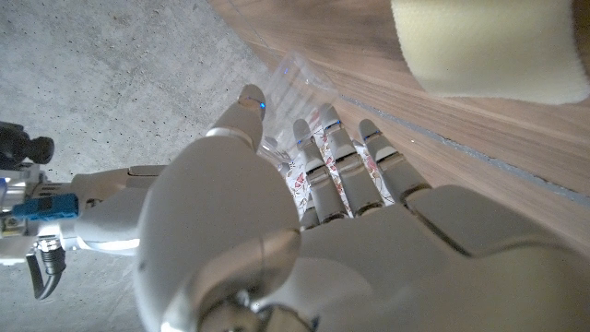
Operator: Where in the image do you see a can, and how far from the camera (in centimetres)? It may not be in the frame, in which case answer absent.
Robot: absent
